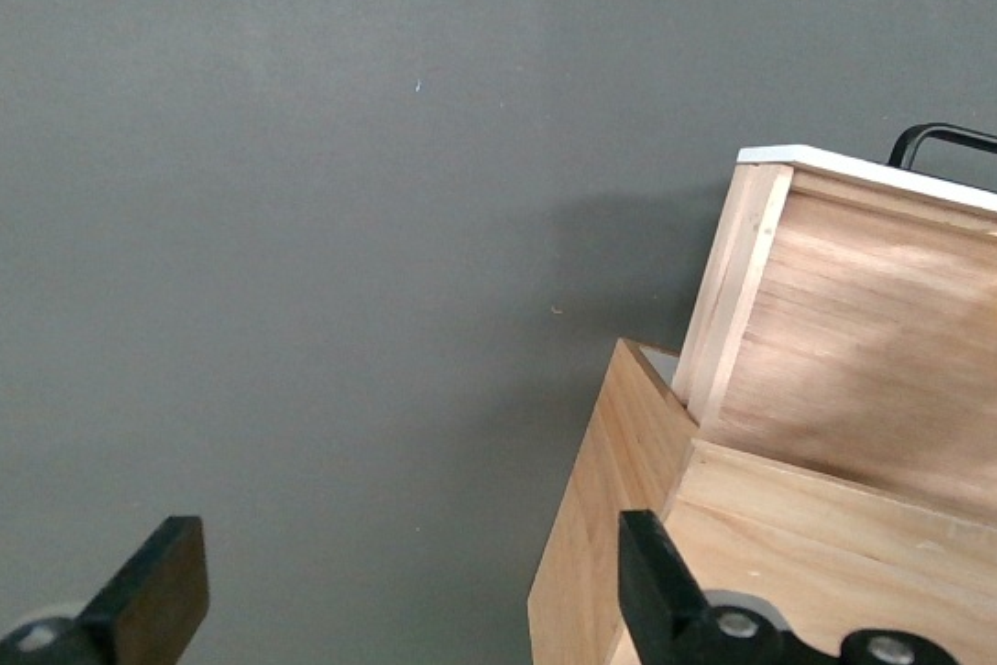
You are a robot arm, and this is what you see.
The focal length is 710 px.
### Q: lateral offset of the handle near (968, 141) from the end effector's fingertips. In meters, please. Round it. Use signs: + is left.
-0.30

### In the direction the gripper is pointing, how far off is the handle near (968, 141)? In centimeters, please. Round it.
24

